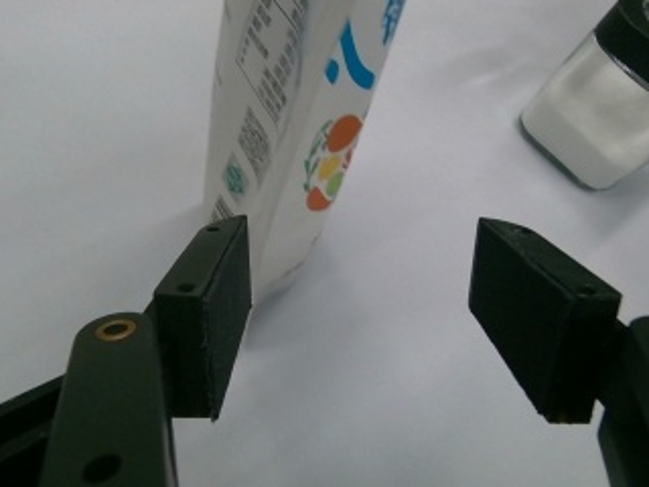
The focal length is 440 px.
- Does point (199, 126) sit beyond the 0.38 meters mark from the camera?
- no
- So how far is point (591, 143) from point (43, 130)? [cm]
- 27.8 centimeters
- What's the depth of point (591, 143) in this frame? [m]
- 0.246 meters
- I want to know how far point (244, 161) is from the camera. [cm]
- 14.2 centimeters
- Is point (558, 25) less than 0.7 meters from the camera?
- yes
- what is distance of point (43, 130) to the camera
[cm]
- 18.9 centimeters
